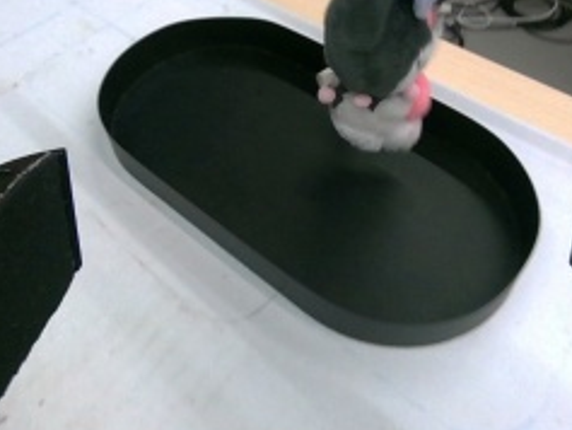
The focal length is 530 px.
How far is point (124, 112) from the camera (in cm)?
37.9
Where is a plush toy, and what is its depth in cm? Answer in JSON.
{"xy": [380, 42], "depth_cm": 24.7}
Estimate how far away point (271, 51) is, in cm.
40.9
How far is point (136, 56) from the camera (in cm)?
39.4
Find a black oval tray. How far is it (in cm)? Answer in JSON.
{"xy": [387, 237], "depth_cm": 30.2}
